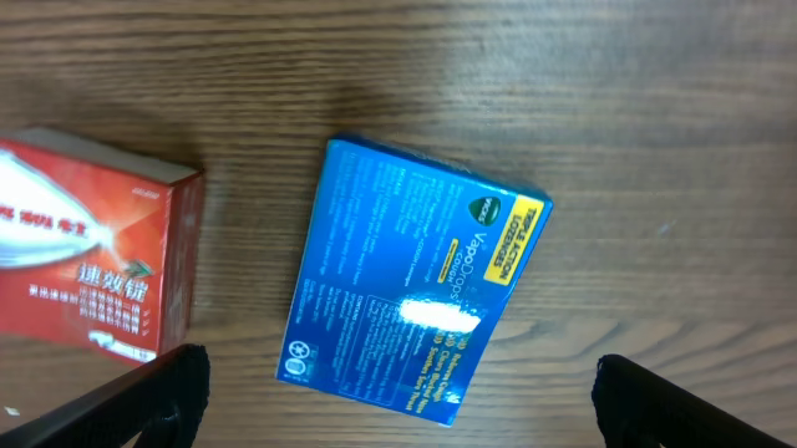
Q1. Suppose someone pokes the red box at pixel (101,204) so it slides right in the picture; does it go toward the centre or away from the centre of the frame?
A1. toward the centre

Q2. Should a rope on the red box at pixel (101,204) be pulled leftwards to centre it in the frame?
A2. no

